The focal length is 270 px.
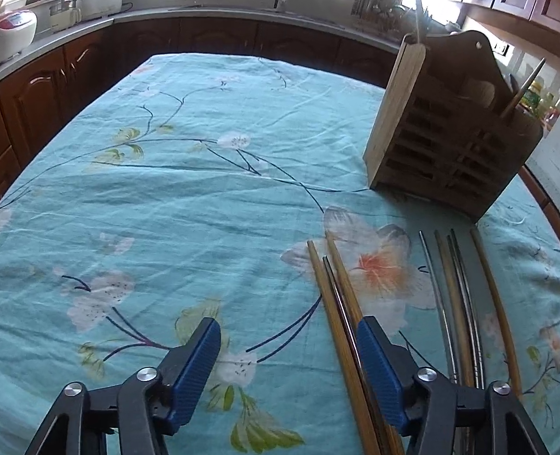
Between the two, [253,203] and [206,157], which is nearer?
[253,203]

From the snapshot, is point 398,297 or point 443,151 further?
point 443,151

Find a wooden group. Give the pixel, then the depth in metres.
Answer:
[335, 315], 0.148 metres

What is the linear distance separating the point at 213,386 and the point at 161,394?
0.053 metres

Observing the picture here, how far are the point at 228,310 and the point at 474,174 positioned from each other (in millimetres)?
239

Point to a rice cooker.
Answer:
(5, 34)

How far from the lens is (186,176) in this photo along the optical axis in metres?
0.203

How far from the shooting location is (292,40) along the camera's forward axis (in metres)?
0.967

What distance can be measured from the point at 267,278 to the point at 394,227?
11.6 centimetres

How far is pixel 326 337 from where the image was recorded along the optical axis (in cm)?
13.9

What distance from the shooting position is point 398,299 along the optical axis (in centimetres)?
16.3

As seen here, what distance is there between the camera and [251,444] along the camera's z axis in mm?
96

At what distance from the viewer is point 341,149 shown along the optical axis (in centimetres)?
27.3

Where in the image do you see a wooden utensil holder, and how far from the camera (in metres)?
(445, 137), 0.188 metres

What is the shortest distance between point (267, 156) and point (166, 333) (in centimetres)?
17.1

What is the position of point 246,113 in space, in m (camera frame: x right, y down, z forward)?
(-0.038, -0.129, 0.289)

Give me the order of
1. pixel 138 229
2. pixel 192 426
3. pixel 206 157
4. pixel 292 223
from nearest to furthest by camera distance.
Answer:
pixel 192 426 < pixel 138 229 < pixel 292 223 < pixel 206 157

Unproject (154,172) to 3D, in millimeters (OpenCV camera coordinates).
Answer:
(-101, -46, 201)

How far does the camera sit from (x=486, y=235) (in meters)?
0.235

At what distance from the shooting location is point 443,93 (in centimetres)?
16.2
